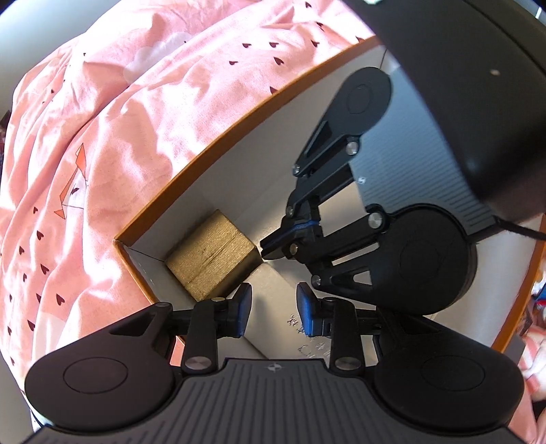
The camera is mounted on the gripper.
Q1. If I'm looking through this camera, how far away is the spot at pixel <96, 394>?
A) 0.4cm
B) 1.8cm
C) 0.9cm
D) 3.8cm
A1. D) 3.8cm

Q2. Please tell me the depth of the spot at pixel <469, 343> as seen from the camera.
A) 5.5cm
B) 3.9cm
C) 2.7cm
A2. A) 5.5cm

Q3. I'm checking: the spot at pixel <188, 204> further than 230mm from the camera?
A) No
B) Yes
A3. A) No

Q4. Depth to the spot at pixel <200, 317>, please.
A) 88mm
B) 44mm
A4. A) 88mm

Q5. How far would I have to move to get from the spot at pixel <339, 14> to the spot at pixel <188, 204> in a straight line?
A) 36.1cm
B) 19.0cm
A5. A) 36.1cm

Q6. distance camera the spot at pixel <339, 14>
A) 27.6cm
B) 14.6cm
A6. A) 27.6cm

